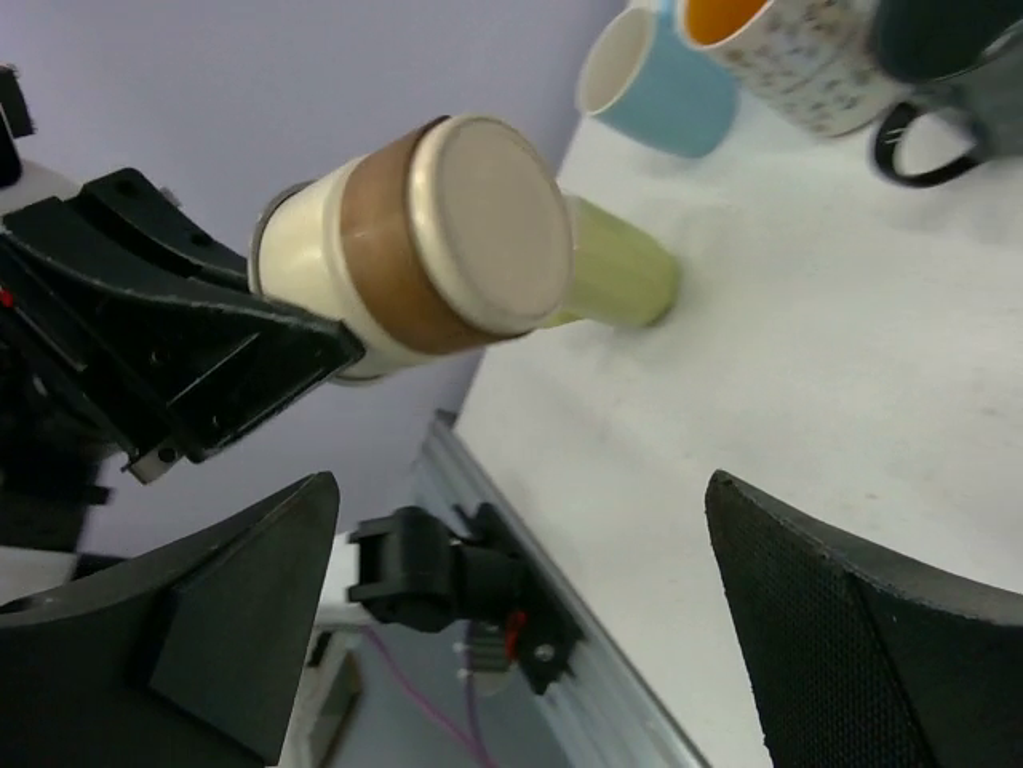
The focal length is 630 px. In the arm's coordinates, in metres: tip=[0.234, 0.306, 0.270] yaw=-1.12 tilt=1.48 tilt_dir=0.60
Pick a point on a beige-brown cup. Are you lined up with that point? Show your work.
Beige-brown cup: pixel (432, 244)
Where the gripper would land, going straight down: (1011, 595)
Gap right in the image ≈ -0.003 m
Gap up in the image ≈ 0.059 m
Image right, in the arm's axes = (cos(yaw), sin(yaw)) = (cos(-1.12), sin(-1.12)) = (0.436, -0.900)
Image up, in the arm's axes = (-sin(yaw), cos(yaw)) = (0.900, 0.436)
Move = gap right · image right + gap up · image up = -0.003 · (0.436, -0.900) + 0.059 · (0.900, 0.436) = (0.052, 0.028) m
New position = tip + move = (0.234, 0.306) + (0.052, 0.028) = (0.286, 0.334) m
Distance to move = √(0.052² + 0.028²) = 0.059 m
Lined up (within 0.02 m)? 0.059 ≥ 0.02, so no
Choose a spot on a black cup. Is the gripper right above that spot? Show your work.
Black cup: pixel (956, 48)
Where the gripper would land, going straight down: (1011, 595)
Gap right in the image ≈ 0.080 m, ignoring height (the point only appears left of the landing spot because of the viewpoint)
Gap up in the image ≈ 0.250 m
Image right, in the arm's axes = (cos(yaw), sin(yaw)) = (cos(-1.12), sin(-1.12)) = (0.436, -0.900)
Image up, in the arm's axes = (-sin(yaw), cos(yaw)) = (0.900, 0.436)
Move = gap right · image right + gap up · image up = 0.080 · (0.436, -0.900) + 0.250 · (0.900, 0.436) = (0.260, 0.037) m
New position = tip + move = (0.234, 0.306) + (0.260, 0.037) = (0.494, 0.343) m
Distance to move = √(0.260² + 0.037²) = 0.263 m
Lined up (within 0.02 m)? 0.263 ≥ 0.02, so no
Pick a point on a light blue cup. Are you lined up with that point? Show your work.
Light blue cup: pixel (659, 92)
Where the gripper would land, going straight down: (1011, 595)
Gap right in the image ≈ -0.066 m
Gap up in the image ≈ 0.350 m
Image right, in the arm's axes = (cos(yaw), sin(yaw)) = (cos(-1.12), sin(-1.12)) = (0.436, -0.900)
Image up, in the arm's axes = (-sin(yaw), cos(yaw)) = (0.900, 0.436)
Move = gap right · image right + gap up · image up = -0.066 · (0.436, -0.900) + 0.350 · (0.900, 0.436) = (0.286, 0.212) m
New position = tip + move = (0.234, 0.306) + (0.286, 0.212) = (0.520, 0.518) m
Distance to move = √(0.286² + 0.212²) = 0.356 m
Lined up (within 0.02 m)? 0.356 ≥ 0.02, so no
